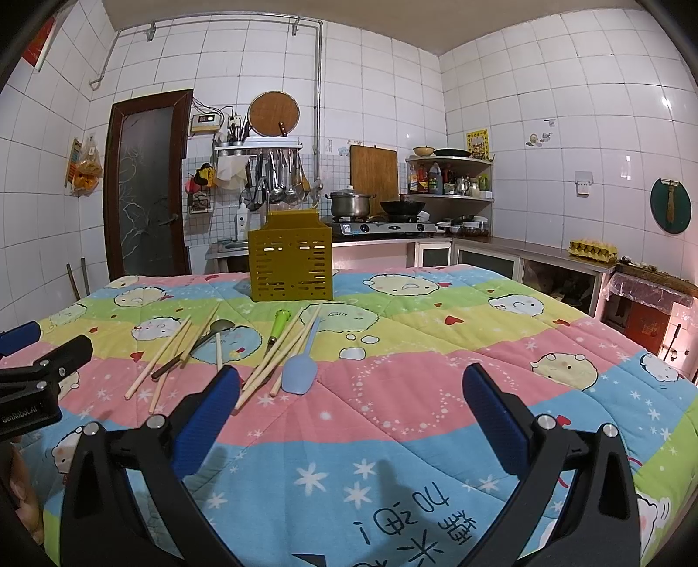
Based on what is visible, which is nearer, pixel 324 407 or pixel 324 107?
pixel 324 407

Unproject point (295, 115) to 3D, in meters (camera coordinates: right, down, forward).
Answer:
(-0.391, -1.212, 1.607)

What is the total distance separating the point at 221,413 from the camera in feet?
0.276

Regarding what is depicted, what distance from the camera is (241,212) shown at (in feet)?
5.232

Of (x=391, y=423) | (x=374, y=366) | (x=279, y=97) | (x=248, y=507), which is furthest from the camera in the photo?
(x=279, y=97)

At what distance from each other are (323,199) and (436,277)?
1.454 m

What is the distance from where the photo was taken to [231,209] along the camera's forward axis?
161.4 centimetres

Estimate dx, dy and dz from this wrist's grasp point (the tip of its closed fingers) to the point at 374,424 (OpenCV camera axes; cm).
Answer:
(1.7, 6.7, 5.3)

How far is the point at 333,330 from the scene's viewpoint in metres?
0.349

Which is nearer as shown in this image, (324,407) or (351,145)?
(324,407)

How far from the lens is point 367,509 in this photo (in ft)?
0.360

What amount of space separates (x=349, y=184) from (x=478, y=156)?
47.09 inches

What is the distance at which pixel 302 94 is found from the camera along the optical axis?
1.598 m

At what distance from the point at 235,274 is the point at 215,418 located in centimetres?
61.9

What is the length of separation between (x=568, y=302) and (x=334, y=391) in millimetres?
1543

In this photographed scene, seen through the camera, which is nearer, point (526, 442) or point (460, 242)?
point (526, 442)

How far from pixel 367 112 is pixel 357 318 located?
6.782 ft

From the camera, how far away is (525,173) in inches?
63.36

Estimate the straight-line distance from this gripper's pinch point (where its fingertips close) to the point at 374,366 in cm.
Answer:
14.1

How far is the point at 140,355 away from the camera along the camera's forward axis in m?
0.254

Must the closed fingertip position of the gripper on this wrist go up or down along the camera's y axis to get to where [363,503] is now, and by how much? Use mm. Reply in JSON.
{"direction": "down", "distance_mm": 85}

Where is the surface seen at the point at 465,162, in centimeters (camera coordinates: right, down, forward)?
(94.4, -101.5, 188.7)

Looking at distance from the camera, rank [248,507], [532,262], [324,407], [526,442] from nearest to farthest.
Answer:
[526,442] < [248,507] < [324,407] < [532,262]

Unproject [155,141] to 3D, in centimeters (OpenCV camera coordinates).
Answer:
(-130.9, -97.5, 125.9)

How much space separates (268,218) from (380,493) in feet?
1.652

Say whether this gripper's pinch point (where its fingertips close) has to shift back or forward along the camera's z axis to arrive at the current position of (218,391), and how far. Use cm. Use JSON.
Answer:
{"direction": "back", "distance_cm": 4.4}

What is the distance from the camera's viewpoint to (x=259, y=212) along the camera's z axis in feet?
5.473
